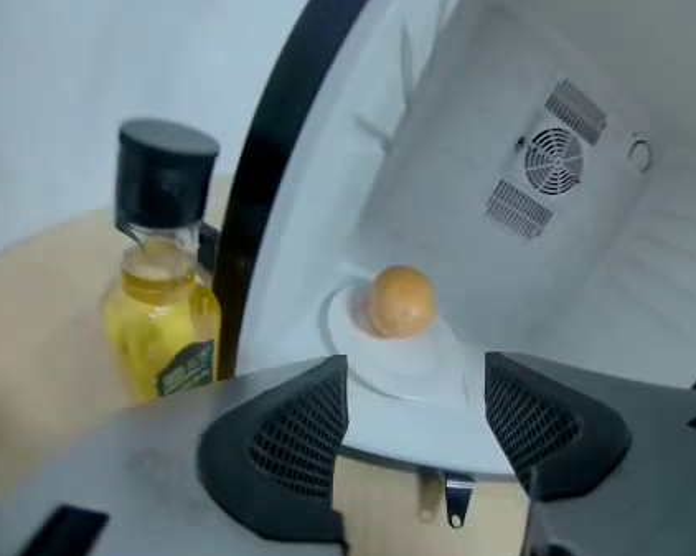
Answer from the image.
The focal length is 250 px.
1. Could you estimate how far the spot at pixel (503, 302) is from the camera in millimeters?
296 millimetres.
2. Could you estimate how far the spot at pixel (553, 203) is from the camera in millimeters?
217 millimetres.
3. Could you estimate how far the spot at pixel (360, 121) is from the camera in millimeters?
94 millimetres.
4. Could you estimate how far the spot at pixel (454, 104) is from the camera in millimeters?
198 millimetres.
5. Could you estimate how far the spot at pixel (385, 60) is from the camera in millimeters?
72 millimetres.
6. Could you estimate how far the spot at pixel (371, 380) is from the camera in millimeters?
197 millimetres.
